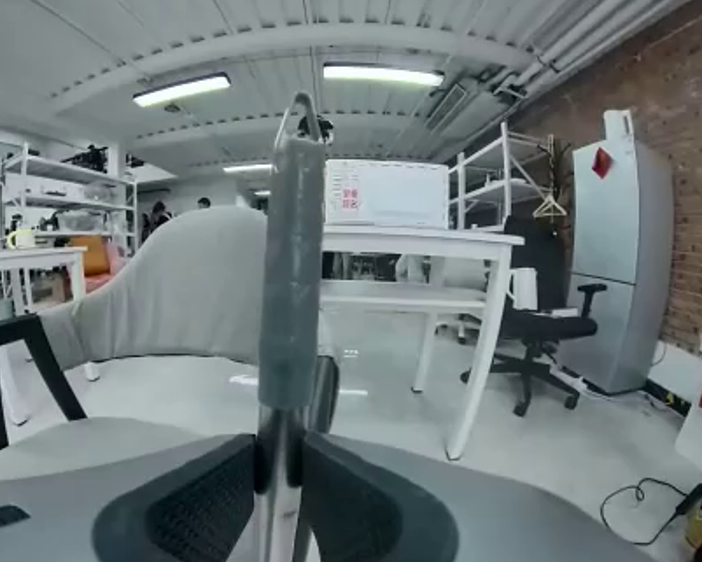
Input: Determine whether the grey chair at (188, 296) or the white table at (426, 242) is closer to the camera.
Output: the grey chair
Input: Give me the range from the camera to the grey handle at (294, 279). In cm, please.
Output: approximately 9.8 cm
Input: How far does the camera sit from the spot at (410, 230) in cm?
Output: approximately 74.0 cm
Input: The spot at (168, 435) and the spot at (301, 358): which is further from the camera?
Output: the spot at (168, 435)
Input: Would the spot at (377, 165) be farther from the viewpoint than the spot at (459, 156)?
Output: no
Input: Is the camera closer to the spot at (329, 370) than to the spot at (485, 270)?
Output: yes
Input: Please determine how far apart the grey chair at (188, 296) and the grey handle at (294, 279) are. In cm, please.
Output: approximately 40.0 cm
